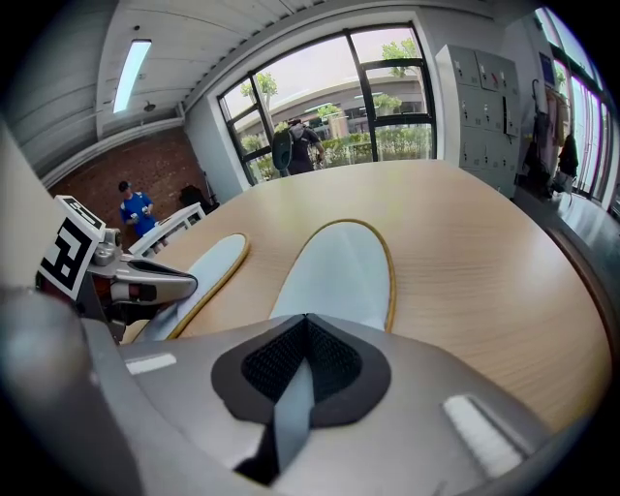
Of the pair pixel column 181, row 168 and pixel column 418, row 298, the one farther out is pixel column 181, row 168.
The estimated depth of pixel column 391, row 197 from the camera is 0.24 meters.
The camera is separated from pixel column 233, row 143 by 2.34 meters.
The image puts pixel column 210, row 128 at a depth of 2.02 meters.
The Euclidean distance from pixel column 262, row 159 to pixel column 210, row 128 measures 1.22 meters.
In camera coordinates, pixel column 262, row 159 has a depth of 2.46 meters.
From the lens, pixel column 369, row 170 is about 0.43 meters away.
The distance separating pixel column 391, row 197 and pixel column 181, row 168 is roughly 3.78 meters.
